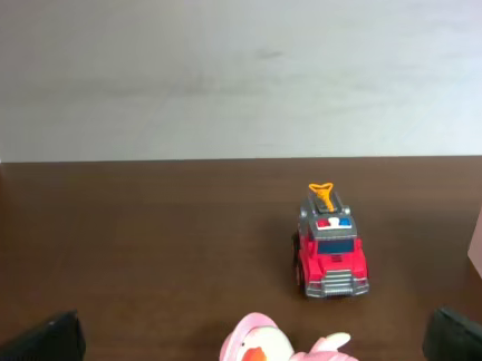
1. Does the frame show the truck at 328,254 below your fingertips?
no
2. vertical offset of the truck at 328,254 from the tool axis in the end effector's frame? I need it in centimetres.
down 11.6cm
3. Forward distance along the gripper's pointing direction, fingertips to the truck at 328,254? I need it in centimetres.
~20.4cm
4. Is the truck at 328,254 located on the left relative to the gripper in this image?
no
